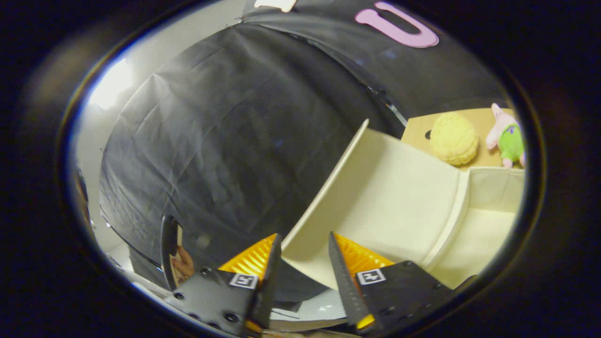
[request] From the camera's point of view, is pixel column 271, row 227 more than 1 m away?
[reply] no
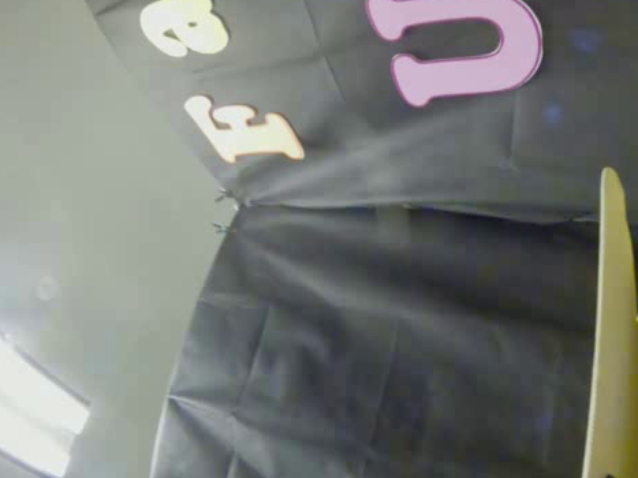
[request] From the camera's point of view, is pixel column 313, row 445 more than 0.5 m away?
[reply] yes
